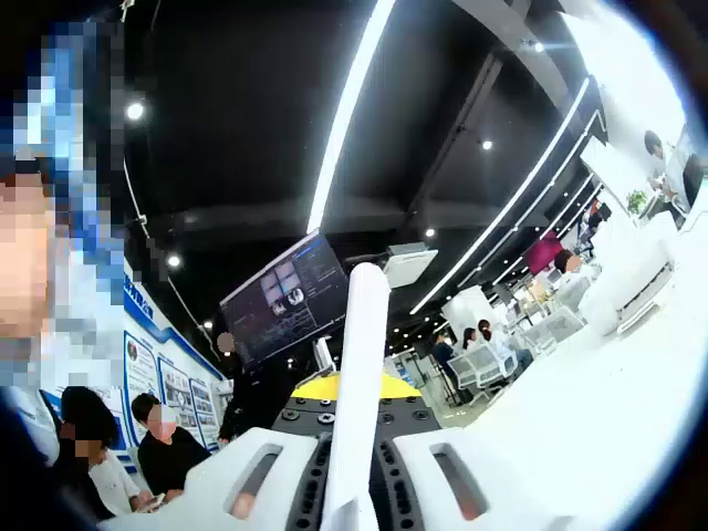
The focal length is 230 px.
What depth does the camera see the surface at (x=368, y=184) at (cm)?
257.6 centimetres
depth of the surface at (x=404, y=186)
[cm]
276.5 centimetres
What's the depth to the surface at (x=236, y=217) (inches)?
89.0 inches
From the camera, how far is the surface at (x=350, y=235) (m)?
3.114 metres
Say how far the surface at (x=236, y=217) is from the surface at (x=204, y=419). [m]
3.035 metres
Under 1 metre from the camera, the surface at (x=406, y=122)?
no
